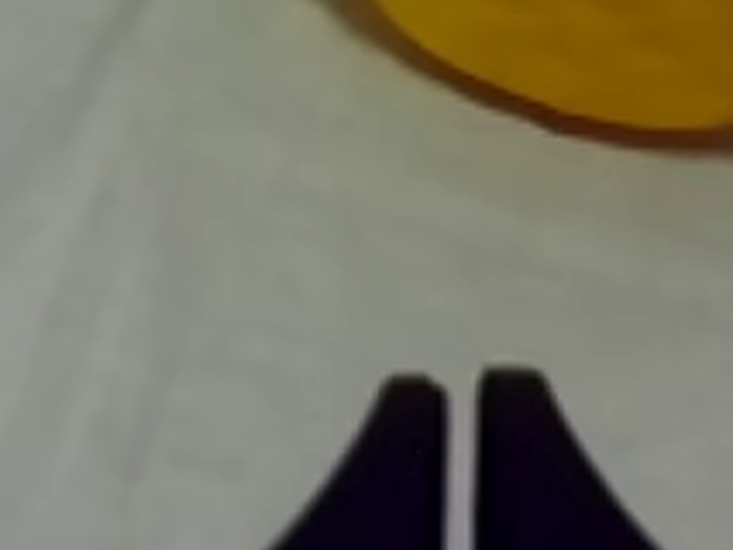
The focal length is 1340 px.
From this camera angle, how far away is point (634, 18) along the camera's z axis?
0.323 meters

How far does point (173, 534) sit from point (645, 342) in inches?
4.95

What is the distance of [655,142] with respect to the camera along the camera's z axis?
0.367 m

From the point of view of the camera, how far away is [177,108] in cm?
35.2

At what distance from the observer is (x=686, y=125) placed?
359mm

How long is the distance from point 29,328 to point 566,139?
154 millimetres

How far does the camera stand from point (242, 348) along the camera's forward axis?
12.21 inches

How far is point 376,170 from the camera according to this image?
348 millimetres

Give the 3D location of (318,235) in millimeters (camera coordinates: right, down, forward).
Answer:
(-12, -10, 333)

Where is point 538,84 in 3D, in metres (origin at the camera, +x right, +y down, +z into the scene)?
(0.046, -0.051, 0.354)

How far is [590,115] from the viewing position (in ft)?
1.178

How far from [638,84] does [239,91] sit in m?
0.106

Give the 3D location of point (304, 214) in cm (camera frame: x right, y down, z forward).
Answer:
(-1.5, -1.5, 33.6)

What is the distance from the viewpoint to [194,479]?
0.289 meters

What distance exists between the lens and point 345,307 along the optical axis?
32.1cm

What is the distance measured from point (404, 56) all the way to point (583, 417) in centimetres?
12.0

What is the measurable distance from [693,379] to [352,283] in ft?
0.284
